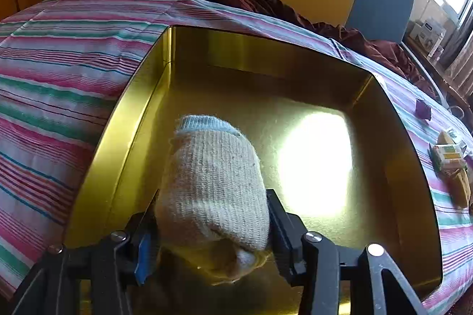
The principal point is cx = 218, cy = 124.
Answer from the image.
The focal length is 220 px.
camera frame is x right, y up, z forward. where is the cream knitted sock, in centimeters?
(-0.1, -3.1, 7.7)

